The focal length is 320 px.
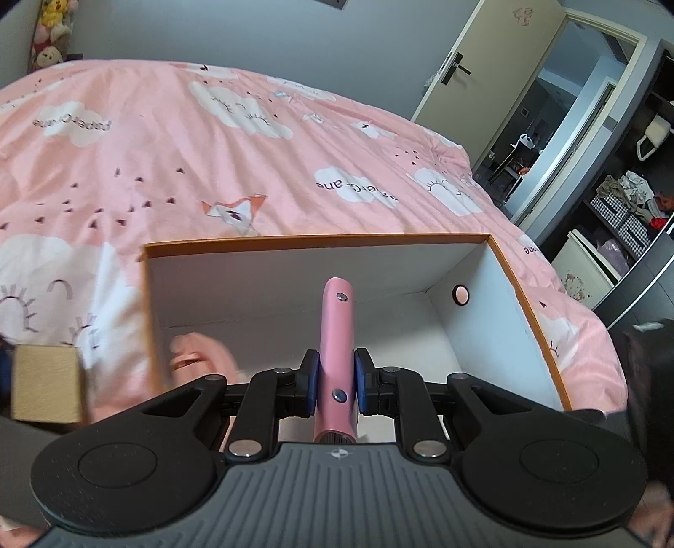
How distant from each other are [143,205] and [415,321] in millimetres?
317

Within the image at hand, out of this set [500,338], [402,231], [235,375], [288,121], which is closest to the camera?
[235,375]

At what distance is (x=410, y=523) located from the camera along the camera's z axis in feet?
0.129

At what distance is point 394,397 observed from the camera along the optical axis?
9.8 cm

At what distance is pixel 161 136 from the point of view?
15.62 inches

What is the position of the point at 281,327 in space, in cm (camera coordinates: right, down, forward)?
(-5.1, 4.1, 27.3)

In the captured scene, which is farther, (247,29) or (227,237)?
(247,29)

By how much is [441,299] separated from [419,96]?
198.3 centimetres

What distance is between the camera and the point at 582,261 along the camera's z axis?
5.058 feet

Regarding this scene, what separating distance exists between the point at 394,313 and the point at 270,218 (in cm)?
18.8

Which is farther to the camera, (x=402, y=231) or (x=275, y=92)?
(x=275, y=92)

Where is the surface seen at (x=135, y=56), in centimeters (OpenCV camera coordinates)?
(-117.1, -129.9, 116.8)

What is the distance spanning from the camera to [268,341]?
0.853 ft

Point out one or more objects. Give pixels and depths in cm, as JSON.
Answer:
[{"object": "box", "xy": [523, 305], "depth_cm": 25.8}, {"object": "pink case", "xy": [336, 337], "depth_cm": 14.2}]

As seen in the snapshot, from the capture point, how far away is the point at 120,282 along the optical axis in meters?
0.213

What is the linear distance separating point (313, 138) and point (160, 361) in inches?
24.41

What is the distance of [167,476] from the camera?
46 millimetres

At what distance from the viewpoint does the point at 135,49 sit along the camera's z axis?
1.136 m
